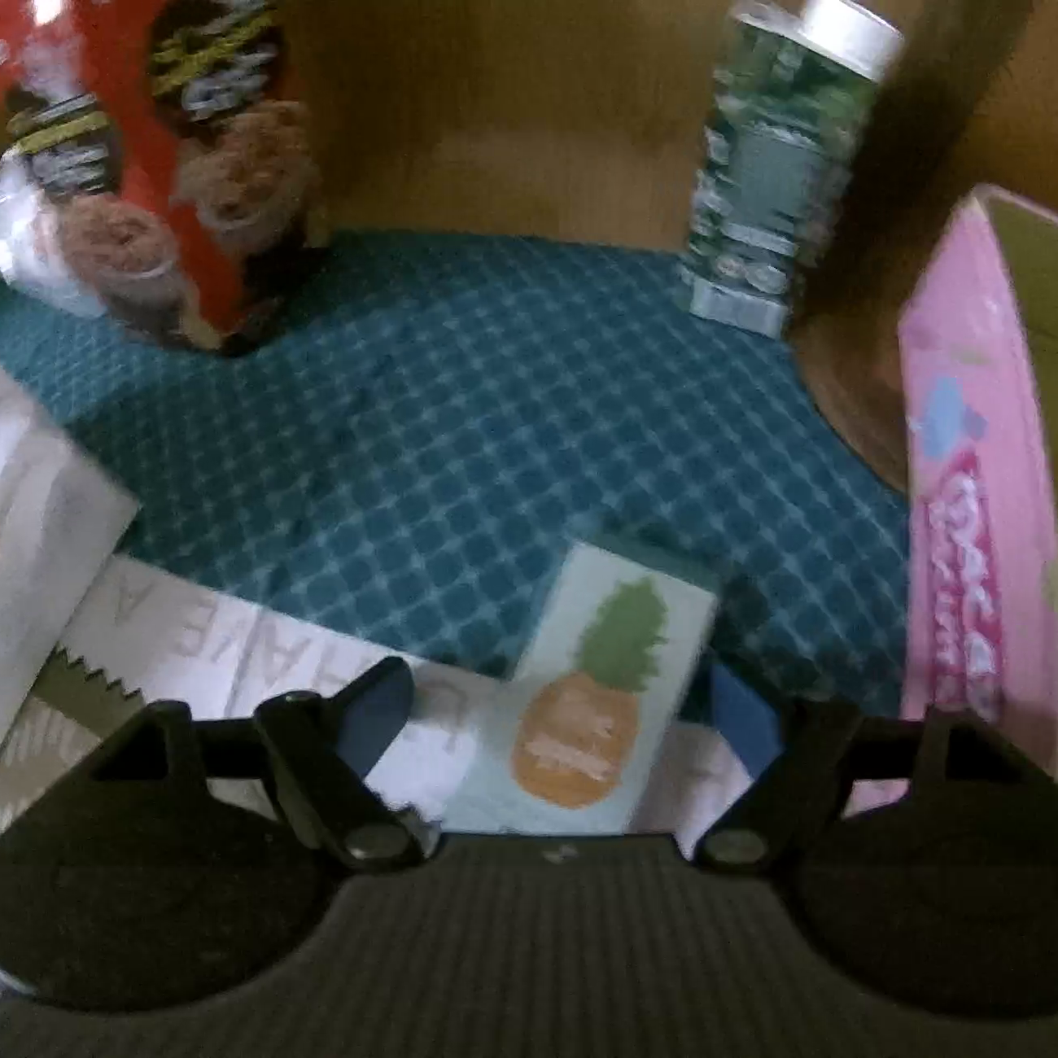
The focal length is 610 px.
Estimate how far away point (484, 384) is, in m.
0.185
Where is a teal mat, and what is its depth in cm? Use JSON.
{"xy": [443, 406], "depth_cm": 18.1}
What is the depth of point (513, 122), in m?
0.209
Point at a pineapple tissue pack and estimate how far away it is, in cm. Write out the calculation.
Pixel: (597, 692)
Endpoints: (513, 674), (661, 737)
Size in pixels = sqrt((661 - 513)**2 + (737 - 674)**2) = 161 px
True size ~ 3.6 cm
Depth = focal length * true size / size in pixels = 610 * 3.6 / 161 = 13.6 cm
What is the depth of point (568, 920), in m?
0.046
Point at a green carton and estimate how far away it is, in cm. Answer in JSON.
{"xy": [784, 154], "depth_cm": 14.5}
